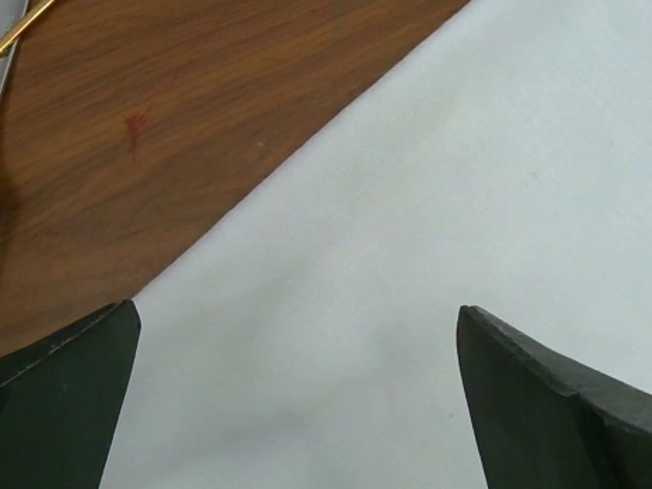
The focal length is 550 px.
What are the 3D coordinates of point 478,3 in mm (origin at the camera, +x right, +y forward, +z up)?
(85, 303, 135)

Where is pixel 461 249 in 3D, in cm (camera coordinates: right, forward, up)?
(6.8, 27.6, -0.2)

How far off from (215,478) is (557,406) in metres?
0.194

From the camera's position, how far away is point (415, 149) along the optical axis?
0.283 metres

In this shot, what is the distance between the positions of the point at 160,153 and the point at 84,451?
0.178 metres

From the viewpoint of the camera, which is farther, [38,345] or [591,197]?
[591,197]

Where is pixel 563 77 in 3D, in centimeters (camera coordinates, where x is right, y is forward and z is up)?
(13.1, 30.0, 9.3)

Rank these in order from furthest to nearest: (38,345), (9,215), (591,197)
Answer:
(591,197), (9,215), (38,345)

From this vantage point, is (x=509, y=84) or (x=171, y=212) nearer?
(x=171, y=212)

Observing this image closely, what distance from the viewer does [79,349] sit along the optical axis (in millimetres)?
114

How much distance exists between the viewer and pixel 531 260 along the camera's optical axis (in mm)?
279

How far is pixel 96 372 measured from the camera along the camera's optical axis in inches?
4.81

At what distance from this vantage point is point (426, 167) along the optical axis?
282 millimetres

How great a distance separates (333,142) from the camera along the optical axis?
27.9 centimetres

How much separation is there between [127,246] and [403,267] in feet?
0.433

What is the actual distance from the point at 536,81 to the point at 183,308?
0.221 meters

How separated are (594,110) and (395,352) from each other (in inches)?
6.80

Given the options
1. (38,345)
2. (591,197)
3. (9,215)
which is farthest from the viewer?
(591,197)

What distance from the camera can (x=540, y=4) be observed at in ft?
1.007

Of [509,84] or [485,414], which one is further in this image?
[509,84]

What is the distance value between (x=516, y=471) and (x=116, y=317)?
95 mm

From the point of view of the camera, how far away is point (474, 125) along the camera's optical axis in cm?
28.9

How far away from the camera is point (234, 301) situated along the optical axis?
259mm
